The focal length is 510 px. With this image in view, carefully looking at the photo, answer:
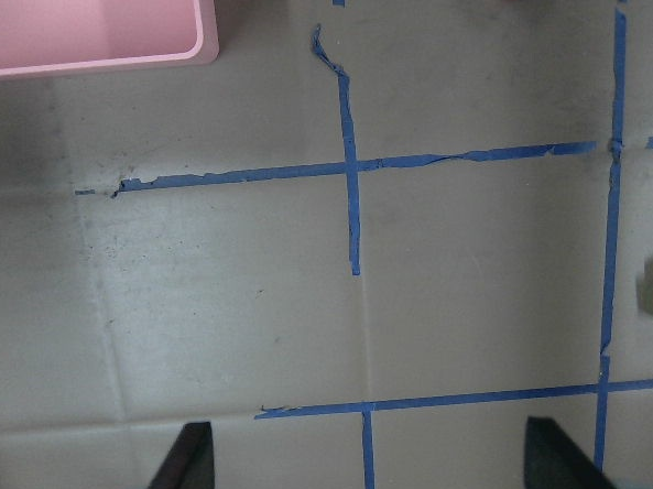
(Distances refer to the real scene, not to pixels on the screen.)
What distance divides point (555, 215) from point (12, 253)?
1.657 feet

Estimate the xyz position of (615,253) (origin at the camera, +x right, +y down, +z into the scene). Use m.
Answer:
(0.273, 0.009, 0.477)

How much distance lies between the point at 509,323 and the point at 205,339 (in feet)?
0.97

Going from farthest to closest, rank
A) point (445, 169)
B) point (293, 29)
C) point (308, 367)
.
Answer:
point (308, 367) → point (445, 169) → point (293, 29)

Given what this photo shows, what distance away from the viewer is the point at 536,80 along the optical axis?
44.1cm

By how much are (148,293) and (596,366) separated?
0.45 m

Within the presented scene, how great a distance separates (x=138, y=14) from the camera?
42.6 centimetres

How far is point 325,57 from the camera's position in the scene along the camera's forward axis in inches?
17.16

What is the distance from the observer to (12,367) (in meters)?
0.50

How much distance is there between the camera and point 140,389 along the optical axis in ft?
1.67

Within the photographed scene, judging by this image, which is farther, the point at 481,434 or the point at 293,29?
the point at 481,434

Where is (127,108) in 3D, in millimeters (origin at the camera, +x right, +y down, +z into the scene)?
(-174, -119, 445)

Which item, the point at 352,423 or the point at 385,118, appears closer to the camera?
the point at 385,118

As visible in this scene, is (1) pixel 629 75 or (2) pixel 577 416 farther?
(2) pixel 577 416

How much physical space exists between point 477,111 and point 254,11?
209 mm

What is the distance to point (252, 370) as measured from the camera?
504 mm

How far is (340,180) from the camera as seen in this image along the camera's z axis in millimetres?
460

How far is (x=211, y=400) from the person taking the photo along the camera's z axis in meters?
0.51

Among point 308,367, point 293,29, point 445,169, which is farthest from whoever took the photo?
point 308,367

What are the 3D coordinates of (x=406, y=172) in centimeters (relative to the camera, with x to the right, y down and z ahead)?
(7.3, -6.5, 45.9)

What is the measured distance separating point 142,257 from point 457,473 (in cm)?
38.7

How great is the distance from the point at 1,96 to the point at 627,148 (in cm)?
55.4

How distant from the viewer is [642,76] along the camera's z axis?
44.0cm
